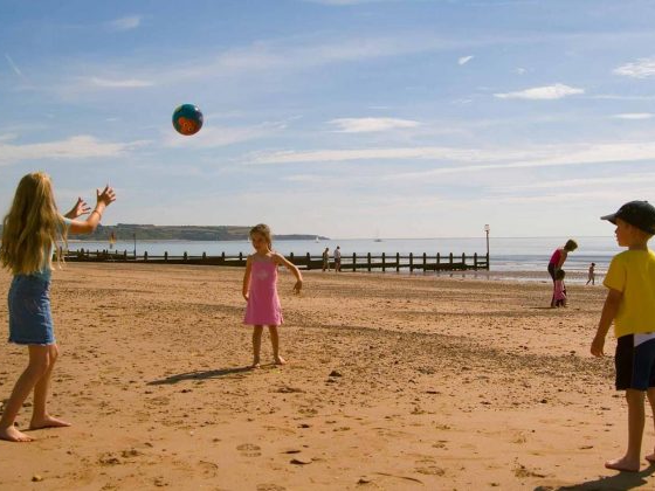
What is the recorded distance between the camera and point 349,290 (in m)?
23.3

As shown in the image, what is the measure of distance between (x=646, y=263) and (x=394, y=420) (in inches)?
89.6

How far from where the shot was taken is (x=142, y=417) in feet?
19.2

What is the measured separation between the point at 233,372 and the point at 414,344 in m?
3.16

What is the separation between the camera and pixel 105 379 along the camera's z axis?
7.29 metres

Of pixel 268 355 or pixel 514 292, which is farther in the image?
pixel 514 292

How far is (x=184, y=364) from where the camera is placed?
27.3 feet

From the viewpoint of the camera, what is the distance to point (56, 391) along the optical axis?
6.72 m

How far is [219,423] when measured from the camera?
571 cm

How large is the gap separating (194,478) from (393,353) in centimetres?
517

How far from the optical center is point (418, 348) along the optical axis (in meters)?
9.72

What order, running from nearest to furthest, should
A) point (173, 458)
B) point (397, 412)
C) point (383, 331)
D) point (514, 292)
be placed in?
1. point (173, 458)
2. point (397, 412)
3. point (383, 331)
4. point (514, 292)

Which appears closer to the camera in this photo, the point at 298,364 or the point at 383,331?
the point at 298,364

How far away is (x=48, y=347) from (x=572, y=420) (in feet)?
13.3

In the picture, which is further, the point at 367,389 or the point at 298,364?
the point at 298,364

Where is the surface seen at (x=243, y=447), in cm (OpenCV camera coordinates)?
(-57, 138, 504)

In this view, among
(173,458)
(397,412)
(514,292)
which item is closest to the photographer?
(173,458)

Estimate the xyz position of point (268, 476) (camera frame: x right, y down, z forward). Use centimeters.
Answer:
(-35, 138, 442)

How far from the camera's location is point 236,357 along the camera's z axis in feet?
29.3

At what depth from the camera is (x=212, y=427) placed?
18.3 feet

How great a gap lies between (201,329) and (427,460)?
695 centimetres

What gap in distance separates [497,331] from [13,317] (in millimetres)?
8747

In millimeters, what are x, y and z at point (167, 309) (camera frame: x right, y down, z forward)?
(-2926, 1170, 13556)
